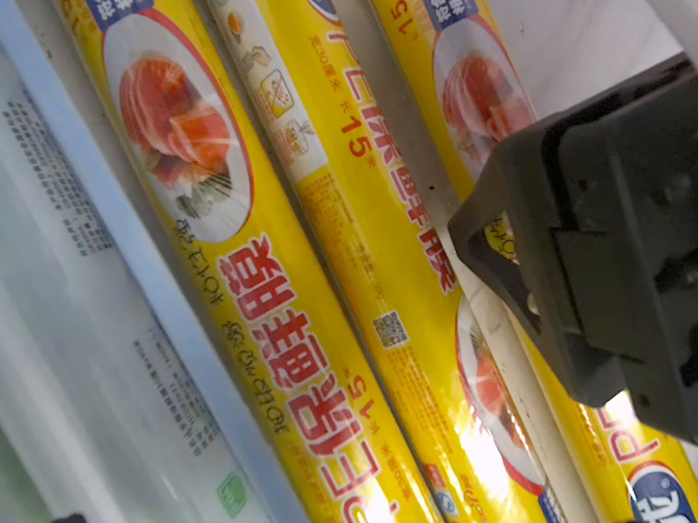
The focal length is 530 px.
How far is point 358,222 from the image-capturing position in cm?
17.6

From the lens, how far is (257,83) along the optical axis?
17.9 cm

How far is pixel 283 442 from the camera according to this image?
6.57 inches

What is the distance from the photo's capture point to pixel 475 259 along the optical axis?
19.2 centimetres

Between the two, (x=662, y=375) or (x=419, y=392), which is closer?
(x=662, y=375)

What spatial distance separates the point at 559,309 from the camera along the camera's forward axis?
0.437 feet

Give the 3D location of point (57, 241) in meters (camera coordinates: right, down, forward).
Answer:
(-0.078, -0.005, 0.143)

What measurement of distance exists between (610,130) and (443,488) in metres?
0.13

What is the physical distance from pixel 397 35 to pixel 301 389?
0.415 feet

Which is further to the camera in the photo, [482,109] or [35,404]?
[482,109]

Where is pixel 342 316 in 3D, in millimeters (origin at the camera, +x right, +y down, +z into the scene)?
(-2, 17, 178)

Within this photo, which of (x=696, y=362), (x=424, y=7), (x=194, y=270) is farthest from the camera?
(x=424, y=7)

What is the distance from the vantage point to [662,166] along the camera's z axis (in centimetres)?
10.8

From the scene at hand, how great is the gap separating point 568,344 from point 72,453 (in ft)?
0.44

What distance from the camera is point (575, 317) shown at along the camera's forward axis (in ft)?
0.43

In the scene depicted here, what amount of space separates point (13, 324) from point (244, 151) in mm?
77

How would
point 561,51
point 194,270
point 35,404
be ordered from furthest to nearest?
point 561,51 → point 194,270 → point 35,404

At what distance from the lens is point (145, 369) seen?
5.79 inches

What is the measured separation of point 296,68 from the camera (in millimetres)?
173

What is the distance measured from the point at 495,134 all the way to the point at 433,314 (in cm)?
6.6

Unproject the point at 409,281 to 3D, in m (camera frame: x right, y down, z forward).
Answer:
(0.020, 0.006, 0.177)

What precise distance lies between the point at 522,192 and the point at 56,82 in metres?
0.11

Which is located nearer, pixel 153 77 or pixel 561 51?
pixel 153 77
